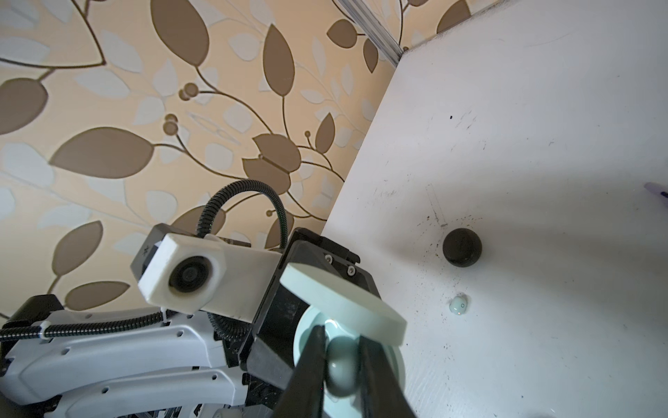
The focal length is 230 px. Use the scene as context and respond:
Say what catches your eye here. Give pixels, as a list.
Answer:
- lilac earbud [656,190]

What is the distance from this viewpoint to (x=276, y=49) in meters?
0.592

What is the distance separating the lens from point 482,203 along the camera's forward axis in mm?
328

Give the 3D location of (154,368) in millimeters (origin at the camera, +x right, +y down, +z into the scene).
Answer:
(-204, 168, 254)

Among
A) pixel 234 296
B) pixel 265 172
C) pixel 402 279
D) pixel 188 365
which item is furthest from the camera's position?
pixel 265 172

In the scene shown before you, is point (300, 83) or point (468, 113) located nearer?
point (468, 113)

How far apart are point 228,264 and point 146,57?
55.3cm

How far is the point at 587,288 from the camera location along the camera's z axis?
218mm

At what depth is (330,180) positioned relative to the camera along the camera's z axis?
2.355 feet

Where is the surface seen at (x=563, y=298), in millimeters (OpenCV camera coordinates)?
(214, 88, 227)

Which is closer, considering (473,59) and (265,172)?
(473,59)

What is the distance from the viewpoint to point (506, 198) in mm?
306

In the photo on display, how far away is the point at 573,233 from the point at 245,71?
65.9 centimetres

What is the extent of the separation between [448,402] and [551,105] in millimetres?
369

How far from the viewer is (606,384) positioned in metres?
0.188

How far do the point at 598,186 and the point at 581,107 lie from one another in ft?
0.340

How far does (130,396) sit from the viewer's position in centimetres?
26.8

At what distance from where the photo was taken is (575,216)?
0.244m
